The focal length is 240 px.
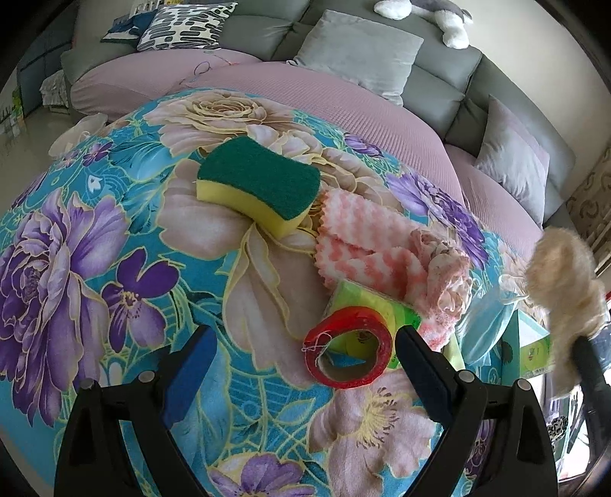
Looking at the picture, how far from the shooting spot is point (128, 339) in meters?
0.116

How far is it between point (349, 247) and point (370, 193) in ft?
0.347

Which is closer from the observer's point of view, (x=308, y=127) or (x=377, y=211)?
(x=377, y=211)

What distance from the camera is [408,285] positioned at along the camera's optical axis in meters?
0.161

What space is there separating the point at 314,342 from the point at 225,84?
1.717 ft

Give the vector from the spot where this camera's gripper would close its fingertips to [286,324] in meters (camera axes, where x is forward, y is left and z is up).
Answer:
(0.031, 0.012, -0.008)

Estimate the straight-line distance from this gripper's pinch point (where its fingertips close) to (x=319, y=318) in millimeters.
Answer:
42

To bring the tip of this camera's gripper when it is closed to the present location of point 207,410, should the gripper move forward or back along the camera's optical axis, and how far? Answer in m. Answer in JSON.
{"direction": "back", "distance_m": 0.018}

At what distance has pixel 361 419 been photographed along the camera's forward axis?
0.446ft

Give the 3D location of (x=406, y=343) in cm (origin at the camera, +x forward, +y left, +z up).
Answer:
(10.0, -4.9, -3.8)

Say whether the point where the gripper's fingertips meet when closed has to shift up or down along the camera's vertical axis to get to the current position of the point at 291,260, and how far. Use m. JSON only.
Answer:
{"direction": "up", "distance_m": 0.037}

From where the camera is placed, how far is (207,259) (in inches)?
6.48

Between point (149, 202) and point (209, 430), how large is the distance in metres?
0.186

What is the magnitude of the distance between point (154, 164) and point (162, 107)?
6.29 inches

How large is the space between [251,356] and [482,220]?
55.0cm

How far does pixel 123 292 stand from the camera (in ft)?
0.422

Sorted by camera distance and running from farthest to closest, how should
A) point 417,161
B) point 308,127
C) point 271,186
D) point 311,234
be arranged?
point 417,161 → point 308,127 → point 311,234 → point 271,186

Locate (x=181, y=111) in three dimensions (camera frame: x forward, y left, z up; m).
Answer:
(0.250, 0.175, 0.217)

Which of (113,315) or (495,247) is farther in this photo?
(495,247)

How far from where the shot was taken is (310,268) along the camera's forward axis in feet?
0.617

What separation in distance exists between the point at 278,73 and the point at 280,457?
0.725m

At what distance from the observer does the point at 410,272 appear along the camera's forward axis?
0.160 metres

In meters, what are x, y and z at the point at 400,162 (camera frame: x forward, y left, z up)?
(0.351, -0.163, 0.172)

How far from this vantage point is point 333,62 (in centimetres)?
55.1

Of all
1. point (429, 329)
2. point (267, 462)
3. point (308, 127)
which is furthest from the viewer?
point (308, 127)

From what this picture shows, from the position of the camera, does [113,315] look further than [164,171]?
No

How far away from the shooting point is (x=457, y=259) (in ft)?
0.463
